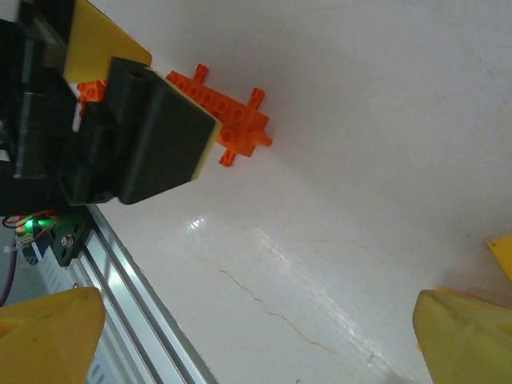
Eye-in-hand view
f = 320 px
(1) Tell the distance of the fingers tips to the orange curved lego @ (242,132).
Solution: ~135 millimeters
